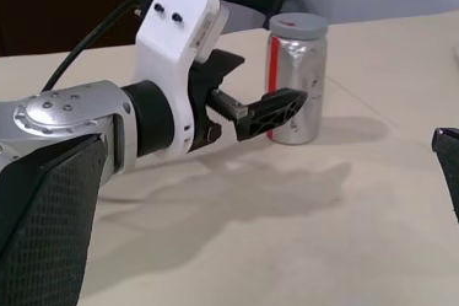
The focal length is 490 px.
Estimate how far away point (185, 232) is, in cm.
32.5
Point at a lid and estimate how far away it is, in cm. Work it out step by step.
Location: (298, 26)
Edges: (269, 26), (328, 26)
Span in the image = 328 - 269 = 59 px
True span ≈ 4.9 cm
Distance from the camera = focal length * true span / span in the image = 490 * 4.9 / 59 = 40.7 cm
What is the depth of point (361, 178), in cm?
38.7
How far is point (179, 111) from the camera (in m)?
0.304
